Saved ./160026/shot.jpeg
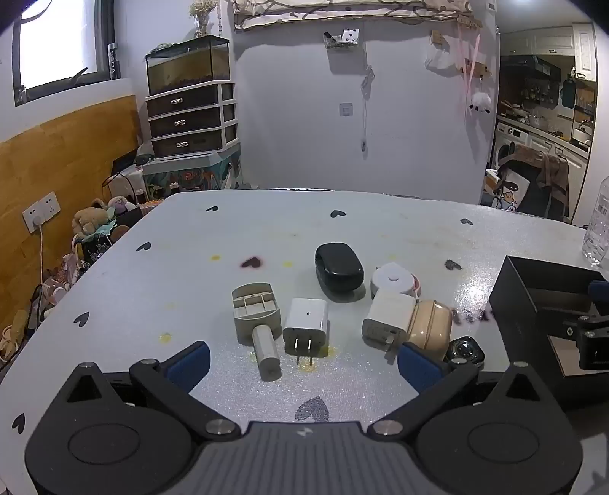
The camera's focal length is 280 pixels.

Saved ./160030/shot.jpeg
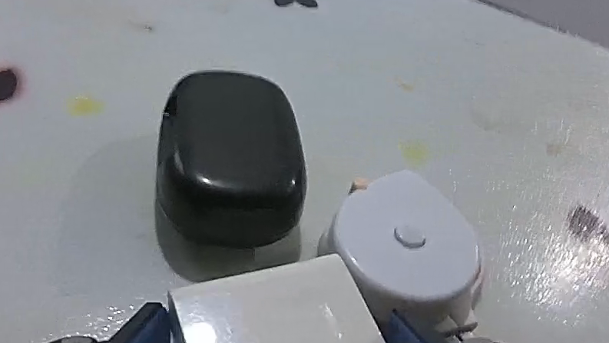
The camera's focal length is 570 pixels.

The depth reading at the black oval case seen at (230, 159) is 7.3 in.
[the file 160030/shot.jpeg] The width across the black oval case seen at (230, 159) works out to 2.0 in.
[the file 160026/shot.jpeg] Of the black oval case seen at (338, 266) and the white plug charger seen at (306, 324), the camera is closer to the white plug charger.
